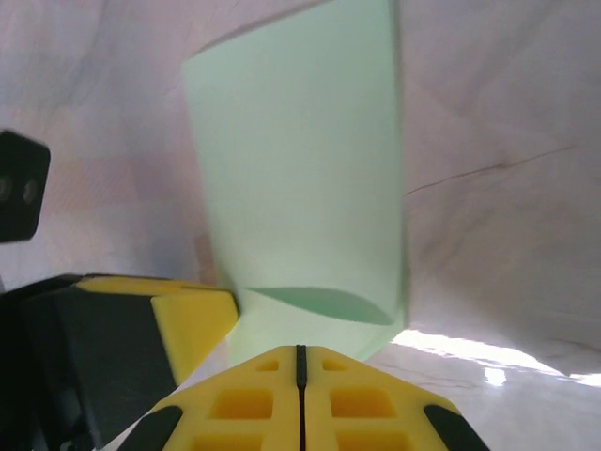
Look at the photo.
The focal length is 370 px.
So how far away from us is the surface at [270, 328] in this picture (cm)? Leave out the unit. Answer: 15.8
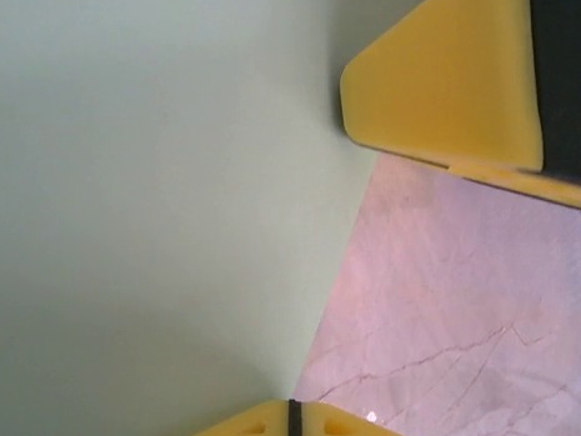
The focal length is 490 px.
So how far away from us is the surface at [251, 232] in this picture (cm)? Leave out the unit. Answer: 8.9
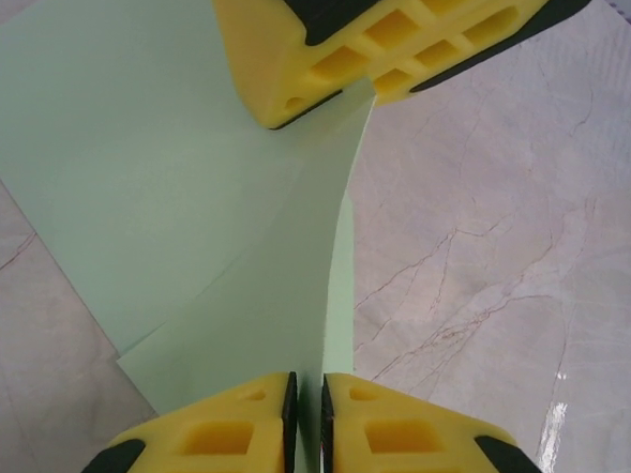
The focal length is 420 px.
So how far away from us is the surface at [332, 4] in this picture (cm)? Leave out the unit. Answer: 6.1
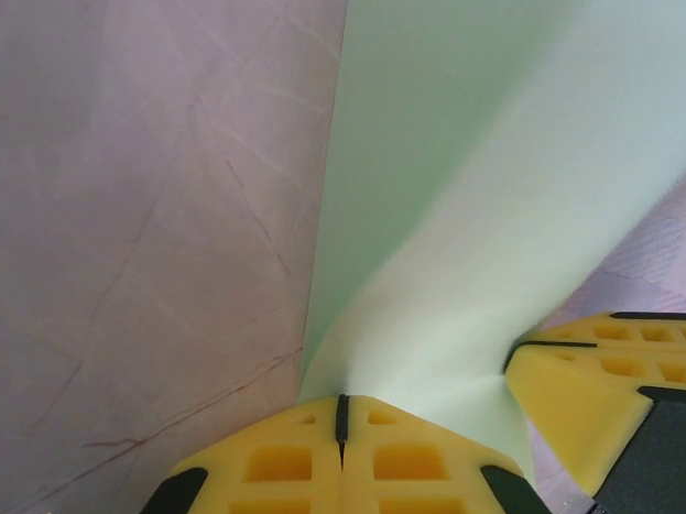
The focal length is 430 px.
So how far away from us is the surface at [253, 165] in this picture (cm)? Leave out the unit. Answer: 6.0
